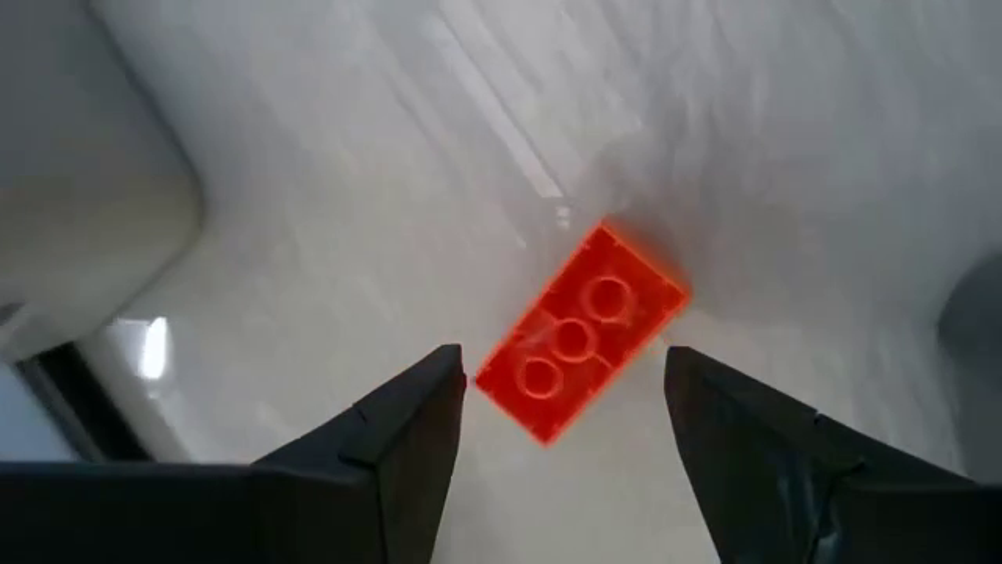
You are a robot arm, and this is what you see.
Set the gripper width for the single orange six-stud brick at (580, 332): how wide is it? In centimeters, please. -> That'd be about 2.9 centimeters.
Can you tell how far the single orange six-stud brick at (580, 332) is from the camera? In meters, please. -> Depth: 0.140 meters.
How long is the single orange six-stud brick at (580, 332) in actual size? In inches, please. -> I make the single orange six-stud brick at (580, 332) about 2.4 inches.
